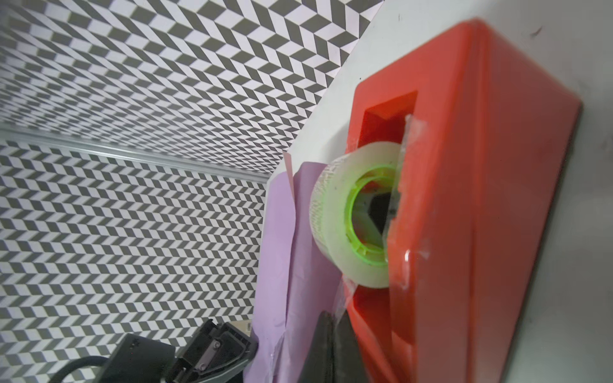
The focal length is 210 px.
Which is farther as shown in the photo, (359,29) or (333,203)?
(359,29)

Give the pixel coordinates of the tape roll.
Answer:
[351, 219]

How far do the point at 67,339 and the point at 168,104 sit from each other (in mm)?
661

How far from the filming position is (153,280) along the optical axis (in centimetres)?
67.8

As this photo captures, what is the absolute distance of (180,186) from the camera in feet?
2.414

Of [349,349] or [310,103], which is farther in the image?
[310,103]

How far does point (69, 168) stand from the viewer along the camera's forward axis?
61.8 centimetres

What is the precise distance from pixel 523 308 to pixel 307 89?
37.3 centimetres

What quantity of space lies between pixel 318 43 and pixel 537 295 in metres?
0.321

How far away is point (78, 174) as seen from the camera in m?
0.626

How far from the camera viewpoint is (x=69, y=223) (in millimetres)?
608

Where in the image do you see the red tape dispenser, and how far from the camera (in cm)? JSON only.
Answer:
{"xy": [480, 199], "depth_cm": 6.0}

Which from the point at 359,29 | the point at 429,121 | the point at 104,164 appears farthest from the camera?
the point at 104,164

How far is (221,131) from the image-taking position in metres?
0.562

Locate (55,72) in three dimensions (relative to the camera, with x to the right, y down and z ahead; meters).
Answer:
(-0.445, -0.193, 0.374)

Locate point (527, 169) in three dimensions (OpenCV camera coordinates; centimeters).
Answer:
(6.8, -0.6, 6.8)

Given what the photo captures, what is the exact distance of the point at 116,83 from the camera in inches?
15.77

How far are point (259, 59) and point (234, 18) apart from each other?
0.064m

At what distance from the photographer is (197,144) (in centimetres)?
63.4
